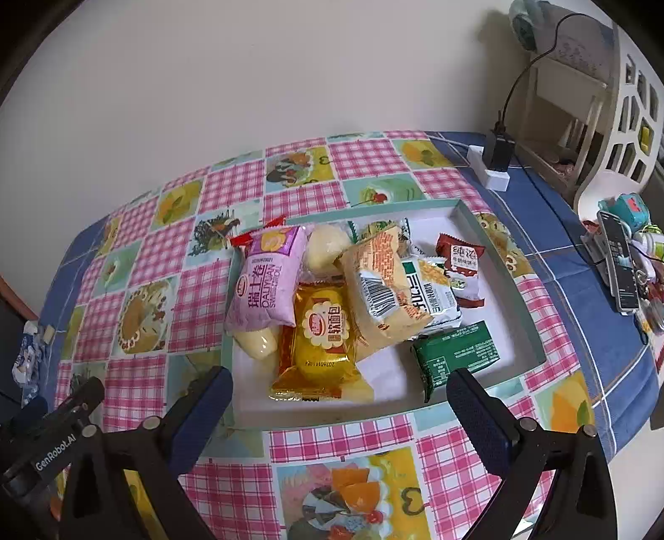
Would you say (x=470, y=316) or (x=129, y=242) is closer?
(x=470, y=316)

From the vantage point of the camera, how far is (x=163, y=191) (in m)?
0.467

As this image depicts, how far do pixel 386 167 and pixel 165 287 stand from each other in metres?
0.397

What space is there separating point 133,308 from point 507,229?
554mm

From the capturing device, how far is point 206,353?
243mm

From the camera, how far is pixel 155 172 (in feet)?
1.549

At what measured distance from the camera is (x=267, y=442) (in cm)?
18.3

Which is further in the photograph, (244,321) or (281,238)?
(281,238)

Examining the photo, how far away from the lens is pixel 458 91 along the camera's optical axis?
0.436m

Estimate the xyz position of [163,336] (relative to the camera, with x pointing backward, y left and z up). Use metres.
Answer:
(-0.261, 0.209, -0.077)

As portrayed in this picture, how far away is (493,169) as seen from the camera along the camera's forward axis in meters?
0.352

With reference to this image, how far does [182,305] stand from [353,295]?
0.229 meters

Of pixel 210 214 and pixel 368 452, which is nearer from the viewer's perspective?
pixel 368 452

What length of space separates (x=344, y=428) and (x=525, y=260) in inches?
11.56

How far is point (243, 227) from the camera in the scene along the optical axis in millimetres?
359

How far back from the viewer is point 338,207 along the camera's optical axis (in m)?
0.360

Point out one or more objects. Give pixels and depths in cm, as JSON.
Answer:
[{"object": "yellow bread pack", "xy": [327, 333], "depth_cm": 18.0}, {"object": "green pack", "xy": [457, 356], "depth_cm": 18.6}, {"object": "red pack", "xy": [461, 270], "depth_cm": 23.8}, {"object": "orange pack", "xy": [385, 291], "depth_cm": 17.4}, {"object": "purple pack", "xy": [268, 278], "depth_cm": 18.9}, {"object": "black plug", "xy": [495, 164], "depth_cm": 34.3}]

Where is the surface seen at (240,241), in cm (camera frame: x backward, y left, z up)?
(-27.5, 10.2, 3.3)
